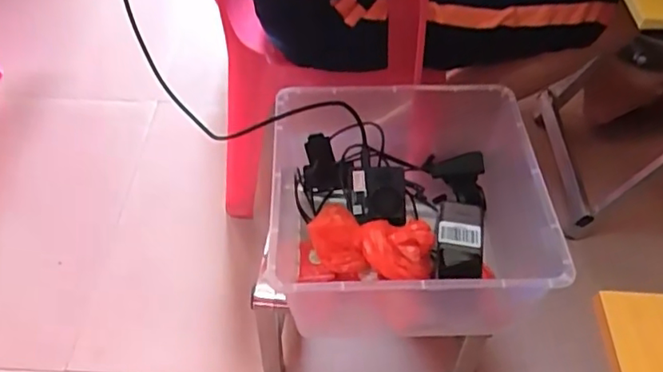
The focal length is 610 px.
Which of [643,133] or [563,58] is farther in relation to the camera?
[643,133]

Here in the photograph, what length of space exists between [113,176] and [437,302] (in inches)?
35.46

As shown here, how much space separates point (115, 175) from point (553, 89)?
3.062 ft

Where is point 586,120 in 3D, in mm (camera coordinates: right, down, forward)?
(546, -139, 1301)

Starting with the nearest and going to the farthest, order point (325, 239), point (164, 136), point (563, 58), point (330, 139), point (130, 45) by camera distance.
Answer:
1. point (325, 239)
2. point (330, 139)
3. point (563, 58)
4. point (164, 136)
5. point (130, 45)

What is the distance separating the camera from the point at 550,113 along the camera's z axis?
1.292m

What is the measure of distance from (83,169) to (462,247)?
0.934 metres

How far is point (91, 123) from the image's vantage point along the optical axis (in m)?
1.253

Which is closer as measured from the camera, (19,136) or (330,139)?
(330,139)

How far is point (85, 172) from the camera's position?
4.385 ft

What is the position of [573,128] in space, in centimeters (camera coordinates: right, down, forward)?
(52.5, -12.4, 131.8)

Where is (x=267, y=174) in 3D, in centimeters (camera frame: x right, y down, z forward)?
(-9.9, -1.8, 93.9)

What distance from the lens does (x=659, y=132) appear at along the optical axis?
1.249 metres

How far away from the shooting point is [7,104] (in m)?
1.288

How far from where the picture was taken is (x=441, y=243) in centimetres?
73.8

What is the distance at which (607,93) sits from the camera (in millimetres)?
1256

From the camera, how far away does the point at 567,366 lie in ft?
2.884

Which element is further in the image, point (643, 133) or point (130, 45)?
point (130, 45)

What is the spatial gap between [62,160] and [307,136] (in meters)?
0.794

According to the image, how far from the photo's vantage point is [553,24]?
0.839 metres

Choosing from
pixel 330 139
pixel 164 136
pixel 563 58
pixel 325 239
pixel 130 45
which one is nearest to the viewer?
pixel 325 239

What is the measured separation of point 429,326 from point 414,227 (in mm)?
112

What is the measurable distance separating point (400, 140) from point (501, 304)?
31.7 centimetres
